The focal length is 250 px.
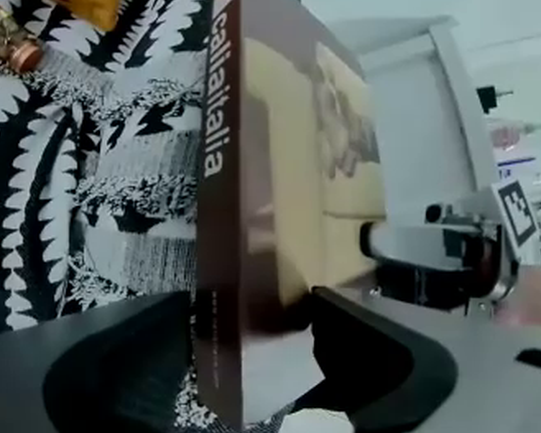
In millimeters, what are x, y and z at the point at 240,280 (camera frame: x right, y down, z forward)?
(-11, 24, 91)

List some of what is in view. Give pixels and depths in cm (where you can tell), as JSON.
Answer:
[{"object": "small bottle", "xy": [2, 33]}, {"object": "book", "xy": [257, 190], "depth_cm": 10.3}]

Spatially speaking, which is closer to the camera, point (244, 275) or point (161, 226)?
point (244, 275)

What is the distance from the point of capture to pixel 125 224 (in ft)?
0.44

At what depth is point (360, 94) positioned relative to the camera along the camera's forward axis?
0.611 ft

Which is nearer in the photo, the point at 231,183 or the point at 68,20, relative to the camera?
the point at 231,183

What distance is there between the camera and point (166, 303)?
0.08 m

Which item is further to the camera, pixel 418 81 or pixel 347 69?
pixel 418 81

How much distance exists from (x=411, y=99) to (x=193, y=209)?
22.27 inches

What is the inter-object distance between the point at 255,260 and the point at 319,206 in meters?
0.05

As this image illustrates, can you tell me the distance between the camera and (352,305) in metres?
0.08

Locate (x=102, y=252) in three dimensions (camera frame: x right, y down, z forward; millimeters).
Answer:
(-108, 27, 142)

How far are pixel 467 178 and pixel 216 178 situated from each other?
0.51m

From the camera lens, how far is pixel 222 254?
4.22 inches

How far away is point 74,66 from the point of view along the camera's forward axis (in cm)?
16.1

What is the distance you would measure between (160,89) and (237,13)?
0.246 ft

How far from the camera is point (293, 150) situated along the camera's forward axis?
11.7 cm

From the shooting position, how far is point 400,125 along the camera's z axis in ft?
1.63
